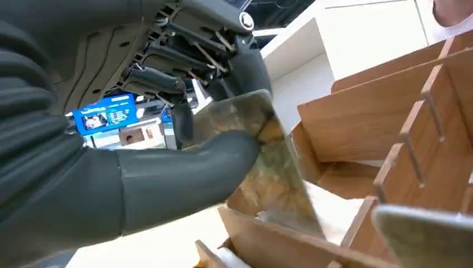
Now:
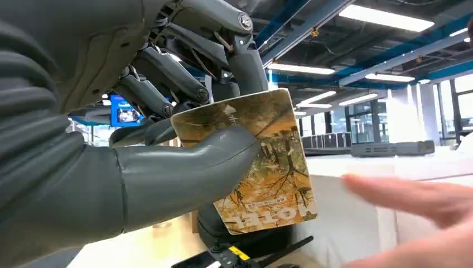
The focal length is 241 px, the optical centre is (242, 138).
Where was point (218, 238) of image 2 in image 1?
hidden
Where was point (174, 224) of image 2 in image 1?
hidden
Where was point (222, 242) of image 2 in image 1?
hidden
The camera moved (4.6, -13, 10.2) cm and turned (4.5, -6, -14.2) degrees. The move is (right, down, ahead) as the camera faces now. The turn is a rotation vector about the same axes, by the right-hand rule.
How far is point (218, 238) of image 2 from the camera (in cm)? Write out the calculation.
Same point in image 1: hidden, so can't triangulate
Depth ≈ 55.6 cm
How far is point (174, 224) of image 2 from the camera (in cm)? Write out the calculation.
Same point in image 1: hidden, so can't triangulate
Depth ≈ 92.6 cm
